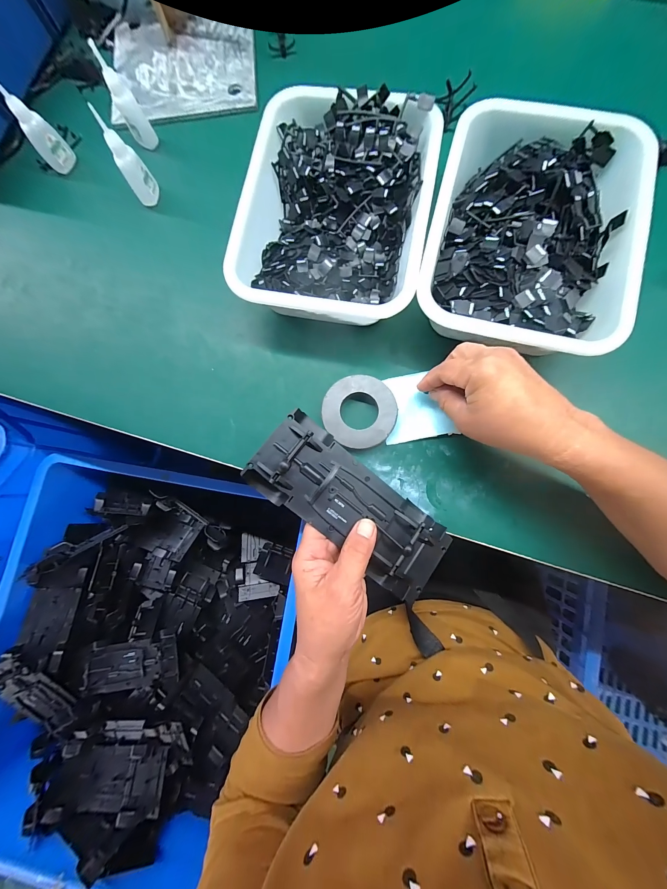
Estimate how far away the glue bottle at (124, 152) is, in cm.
32.6
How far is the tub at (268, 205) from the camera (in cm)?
30.8
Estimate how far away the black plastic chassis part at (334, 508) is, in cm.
25.2
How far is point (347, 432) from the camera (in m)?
0.288
